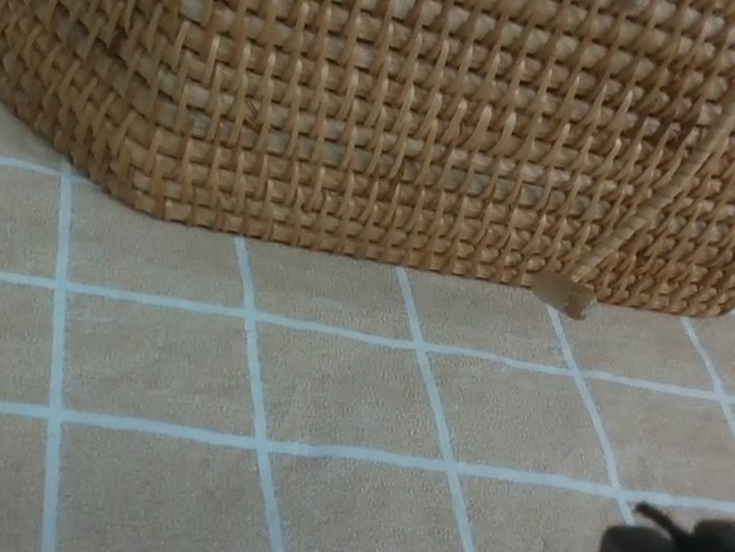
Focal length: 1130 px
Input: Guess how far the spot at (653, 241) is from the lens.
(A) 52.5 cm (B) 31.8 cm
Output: (B)
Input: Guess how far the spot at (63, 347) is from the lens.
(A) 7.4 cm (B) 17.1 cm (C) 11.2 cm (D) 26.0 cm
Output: (D)
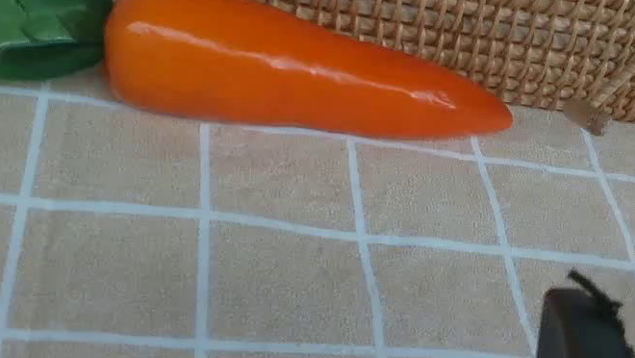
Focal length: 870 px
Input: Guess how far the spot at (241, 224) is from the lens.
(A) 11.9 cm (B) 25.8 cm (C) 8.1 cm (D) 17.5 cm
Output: (B)
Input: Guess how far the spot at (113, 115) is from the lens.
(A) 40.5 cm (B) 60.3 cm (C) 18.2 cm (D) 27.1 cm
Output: (D)
